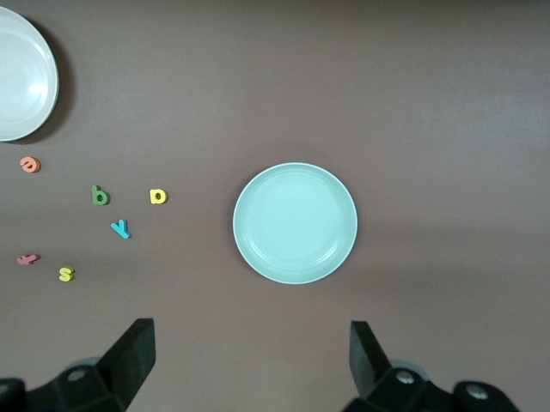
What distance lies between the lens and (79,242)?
1.873 feet

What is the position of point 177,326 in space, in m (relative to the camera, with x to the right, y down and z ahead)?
(-0.178, 0.213, 0.591)

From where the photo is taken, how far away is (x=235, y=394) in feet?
1.997

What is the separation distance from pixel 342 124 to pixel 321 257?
0.718 ft

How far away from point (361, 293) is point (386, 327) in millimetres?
77

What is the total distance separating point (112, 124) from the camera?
538 millimetres

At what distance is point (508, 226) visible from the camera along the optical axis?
0.549m

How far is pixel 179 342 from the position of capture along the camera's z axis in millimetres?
596

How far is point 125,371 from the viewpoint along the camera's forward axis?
120 mm

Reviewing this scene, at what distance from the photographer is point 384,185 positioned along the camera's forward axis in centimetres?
54.3

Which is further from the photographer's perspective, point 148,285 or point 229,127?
point 148,285

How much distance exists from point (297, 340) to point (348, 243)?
7.91 inches

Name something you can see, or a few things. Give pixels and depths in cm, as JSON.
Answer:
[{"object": "green plate", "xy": [295, 223], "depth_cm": 55.1}]

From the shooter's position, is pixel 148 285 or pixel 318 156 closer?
pixel 318 156

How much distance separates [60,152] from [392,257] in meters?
0.581

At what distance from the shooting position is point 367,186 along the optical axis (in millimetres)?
544

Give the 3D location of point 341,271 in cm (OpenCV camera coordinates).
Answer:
(11.0, 11.0, 56.7)
